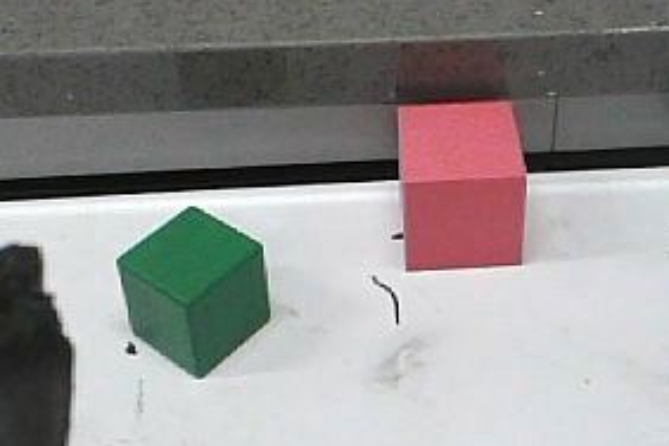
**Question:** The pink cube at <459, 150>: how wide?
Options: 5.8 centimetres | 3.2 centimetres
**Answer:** 5.8 centimetres

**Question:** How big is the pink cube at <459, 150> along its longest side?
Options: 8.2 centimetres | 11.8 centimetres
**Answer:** 8.2 centimetres

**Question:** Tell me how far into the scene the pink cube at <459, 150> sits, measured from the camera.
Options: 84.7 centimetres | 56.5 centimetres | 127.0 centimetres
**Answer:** 56.5 centimetres

